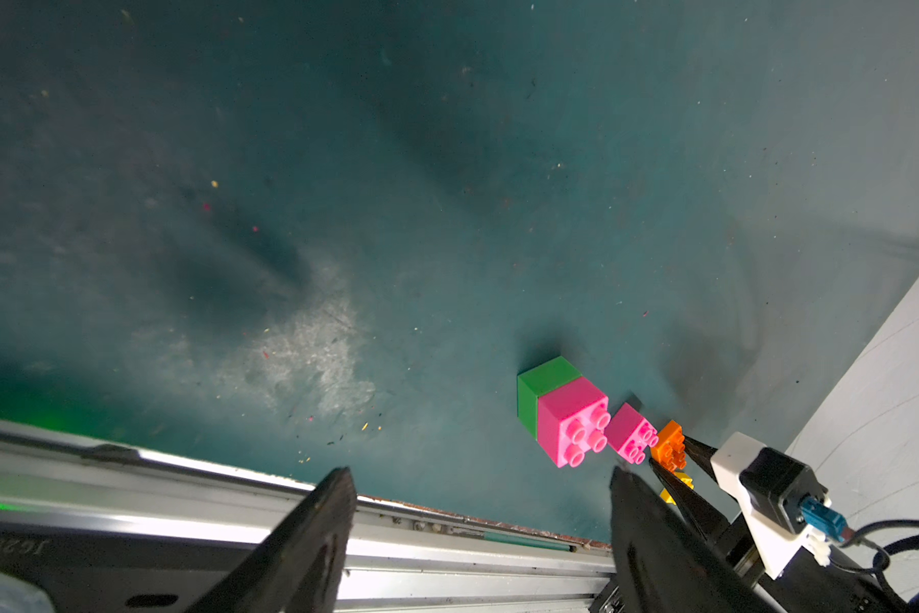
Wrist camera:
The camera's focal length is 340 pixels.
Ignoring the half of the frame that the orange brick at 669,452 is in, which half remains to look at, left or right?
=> left
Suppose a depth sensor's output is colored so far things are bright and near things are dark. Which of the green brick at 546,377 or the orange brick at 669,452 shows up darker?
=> the green brick
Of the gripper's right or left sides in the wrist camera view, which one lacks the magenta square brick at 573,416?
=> left
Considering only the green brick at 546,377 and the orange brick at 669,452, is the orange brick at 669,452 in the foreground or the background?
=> the background
